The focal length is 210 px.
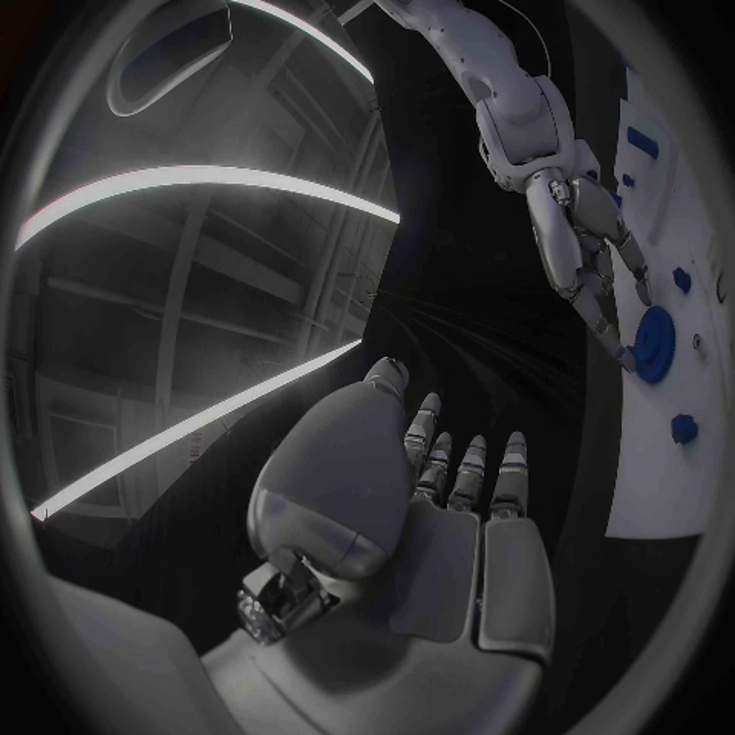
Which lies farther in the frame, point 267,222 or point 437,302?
point 267,222

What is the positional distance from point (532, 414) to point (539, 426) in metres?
0.048

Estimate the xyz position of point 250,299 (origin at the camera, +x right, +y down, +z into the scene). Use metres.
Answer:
(-1.345, -0.617, 2.079)

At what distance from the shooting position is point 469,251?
1080 mm

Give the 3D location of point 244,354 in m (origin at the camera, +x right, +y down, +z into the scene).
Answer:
(-1.515, -0.133, 2.253)

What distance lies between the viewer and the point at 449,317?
1124mm

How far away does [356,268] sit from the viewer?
10.182ft

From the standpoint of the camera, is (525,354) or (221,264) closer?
(525,354)

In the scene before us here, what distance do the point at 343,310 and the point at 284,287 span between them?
1057 millimetres

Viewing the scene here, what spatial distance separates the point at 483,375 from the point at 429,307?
0.557 m

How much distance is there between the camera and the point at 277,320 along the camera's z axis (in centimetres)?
246.2

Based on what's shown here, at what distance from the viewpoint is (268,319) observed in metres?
2.354

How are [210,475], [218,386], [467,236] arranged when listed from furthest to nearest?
[218,386] > [467,236] > [210,475]

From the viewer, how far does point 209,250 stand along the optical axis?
1.441m

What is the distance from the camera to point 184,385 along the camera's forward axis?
5.621 feet

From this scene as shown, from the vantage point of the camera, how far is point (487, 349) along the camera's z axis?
34.95 inches

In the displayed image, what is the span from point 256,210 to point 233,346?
1.242 metres

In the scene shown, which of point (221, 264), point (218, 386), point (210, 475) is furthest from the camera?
point (218, 386)

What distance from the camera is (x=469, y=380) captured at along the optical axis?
0.825m

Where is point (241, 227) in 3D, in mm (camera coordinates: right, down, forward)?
(-1329, -1157, 1732)

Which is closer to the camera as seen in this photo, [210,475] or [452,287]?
[210,475]

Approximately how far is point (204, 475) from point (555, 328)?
1628 mm

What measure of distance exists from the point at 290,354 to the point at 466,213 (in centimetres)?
251.7
